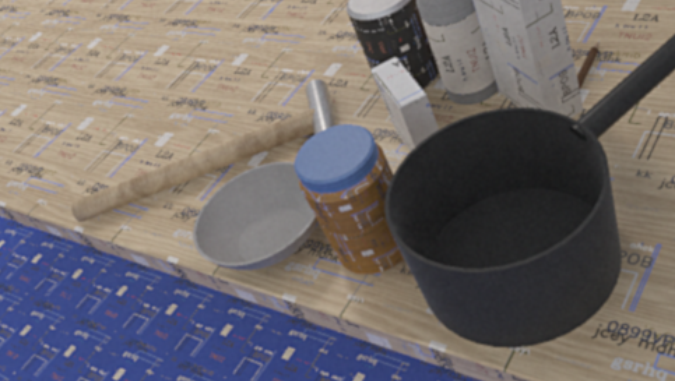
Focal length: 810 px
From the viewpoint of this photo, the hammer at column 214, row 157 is 88.4 cm away.
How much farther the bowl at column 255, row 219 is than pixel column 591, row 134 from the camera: 21.3 cm.
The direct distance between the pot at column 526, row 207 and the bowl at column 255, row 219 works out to 27.1 cm.
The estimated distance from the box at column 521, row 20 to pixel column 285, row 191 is 28.6 cm.
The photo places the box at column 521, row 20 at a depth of 67.9 cm.
